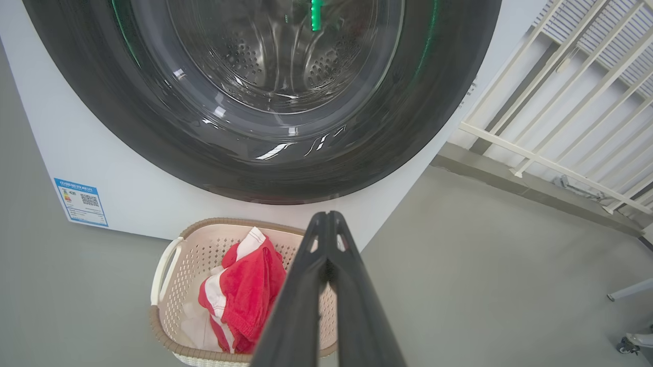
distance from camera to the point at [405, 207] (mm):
1025
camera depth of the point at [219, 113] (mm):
386
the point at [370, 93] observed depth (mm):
366
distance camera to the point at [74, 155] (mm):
376
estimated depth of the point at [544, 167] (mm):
1590
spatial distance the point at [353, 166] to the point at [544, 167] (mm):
1833
